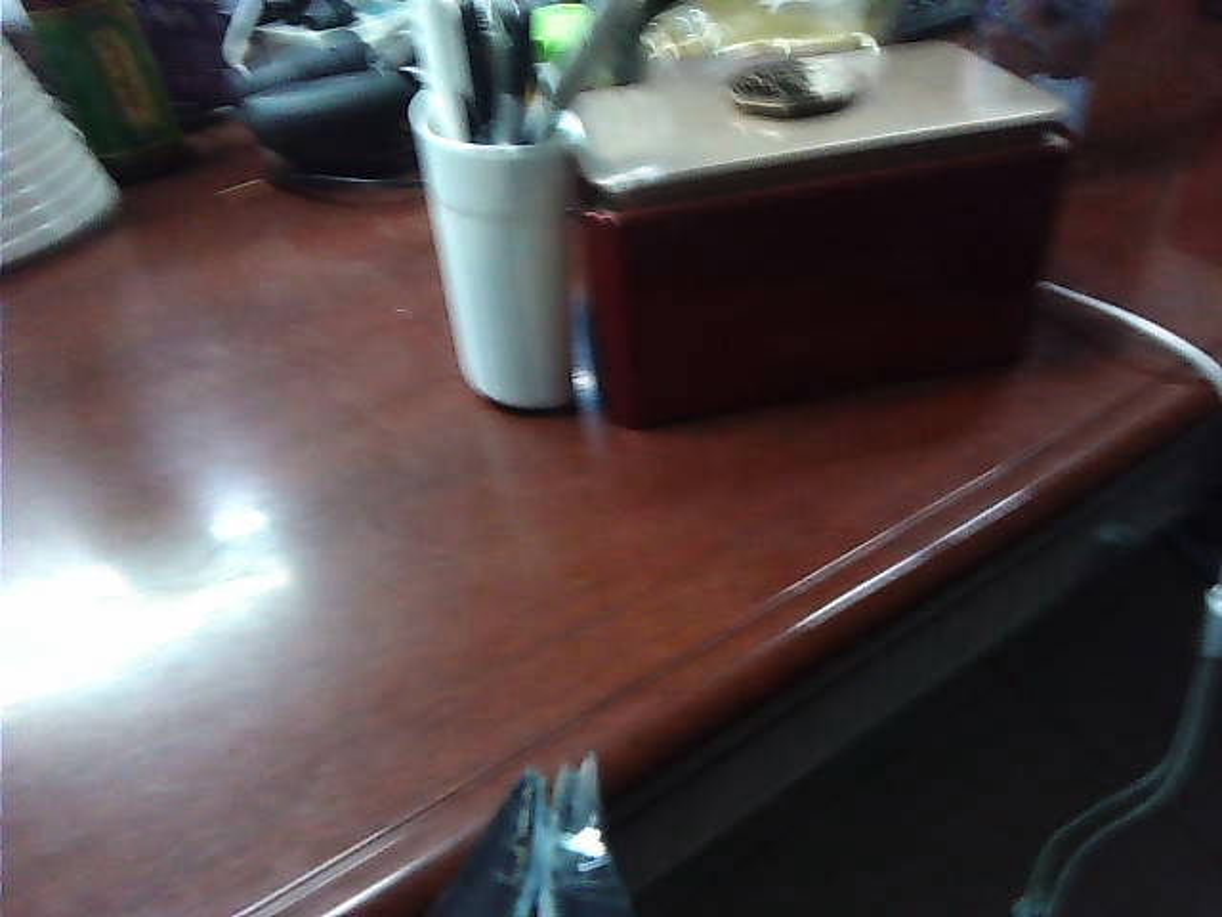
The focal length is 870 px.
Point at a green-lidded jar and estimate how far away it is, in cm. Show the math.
Pixel: (100, 62)
Endpoints: (64, 99), (154, 61)
Size in the image = √((154 - 64)² + (99 - 61)²) = 98 px
Real size ≈ 5.8 cm
Distance from the camera = focal length × real size / size in the image = 870 × 5.8 / 98 = 51.5 cm
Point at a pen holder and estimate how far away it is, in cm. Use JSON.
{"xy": [499, 195], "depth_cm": 26.7}
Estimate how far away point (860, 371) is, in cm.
31.2
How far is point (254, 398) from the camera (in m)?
0.351
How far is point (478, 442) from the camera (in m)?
0.313
